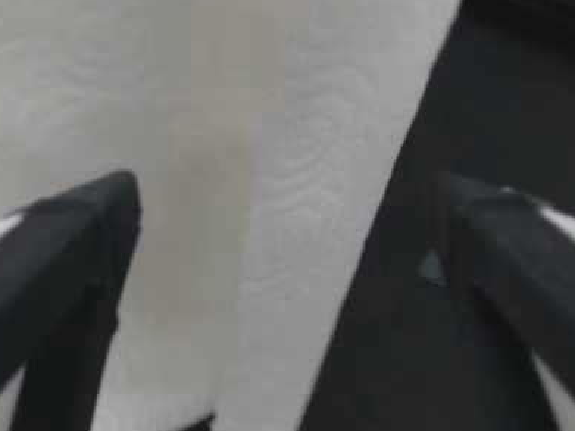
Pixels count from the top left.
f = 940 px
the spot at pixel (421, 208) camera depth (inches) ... 19.0
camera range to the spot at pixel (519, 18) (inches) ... 24.9
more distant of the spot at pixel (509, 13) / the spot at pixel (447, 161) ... spot at pixel (509, 13)
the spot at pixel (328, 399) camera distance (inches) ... 15.4
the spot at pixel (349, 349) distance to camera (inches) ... 16.2
